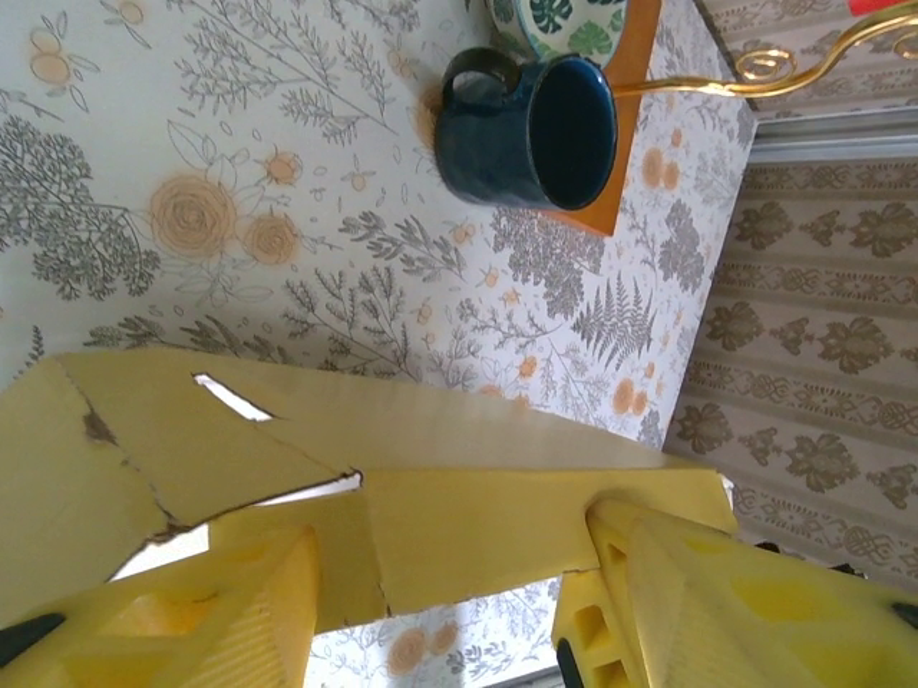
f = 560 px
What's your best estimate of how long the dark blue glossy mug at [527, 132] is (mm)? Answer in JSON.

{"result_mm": 115}

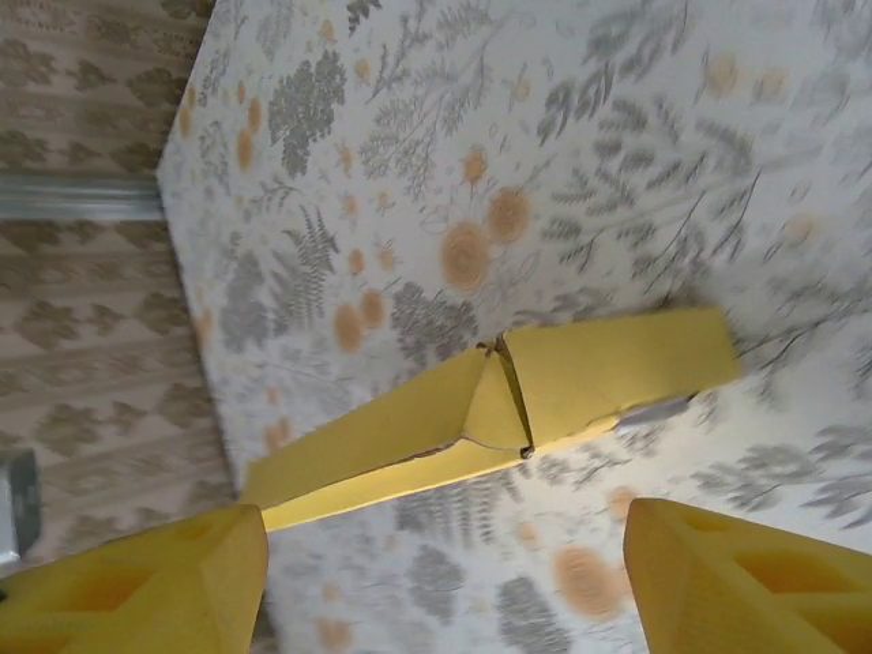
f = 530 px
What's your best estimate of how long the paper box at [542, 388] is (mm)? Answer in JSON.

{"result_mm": 228}

